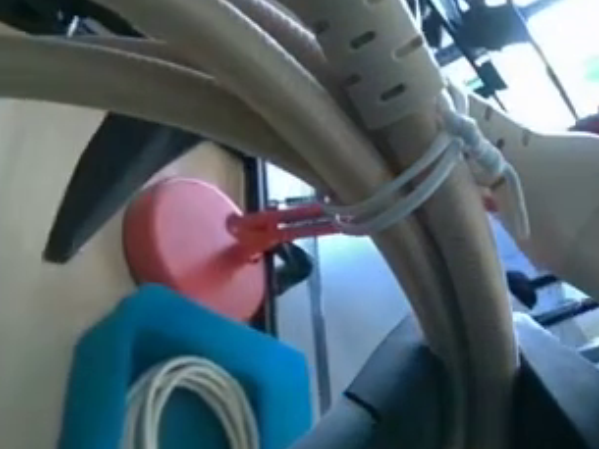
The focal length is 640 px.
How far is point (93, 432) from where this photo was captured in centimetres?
41.2

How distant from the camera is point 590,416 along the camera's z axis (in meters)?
0.064

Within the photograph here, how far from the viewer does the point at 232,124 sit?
7.7cm

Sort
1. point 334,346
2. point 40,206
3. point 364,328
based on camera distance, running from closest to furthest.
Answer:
point 40,206 < point 334,346 < point 364,328

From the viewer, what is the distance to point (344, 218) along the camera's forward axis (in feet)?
0.260

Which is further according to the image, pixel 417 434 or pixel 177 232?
pixel 177 232

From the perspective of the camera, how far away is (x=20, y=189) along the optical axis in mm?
499

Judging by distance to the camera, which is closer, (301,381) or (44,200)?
(44,200)

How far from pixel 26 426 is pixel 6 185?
17.0 centimetres

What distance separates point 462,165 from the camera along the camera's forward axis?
0.077 metres

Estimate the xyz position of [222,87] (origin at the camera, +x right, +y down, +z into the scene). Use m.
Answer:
(-0.008, -0.016, 0.076)

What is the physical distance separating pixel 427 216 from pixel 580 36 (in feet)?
13.811

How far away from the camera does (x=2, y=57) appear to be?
3.01 inches

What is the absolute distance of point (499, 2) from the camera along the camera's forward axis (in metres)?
2.777

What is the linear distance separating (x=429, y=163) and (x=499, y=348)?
2.8cm

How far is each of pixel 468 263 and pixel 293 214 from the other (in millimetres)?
488

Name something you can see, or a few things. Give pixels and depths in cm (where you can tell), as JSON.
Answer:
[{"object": "coil", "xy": [466, 346], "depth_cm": 8.5}, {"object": "tie", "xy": [446, 163]}]

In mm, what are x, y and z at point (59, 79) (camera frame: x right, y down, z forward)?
(-26, -16, 77)
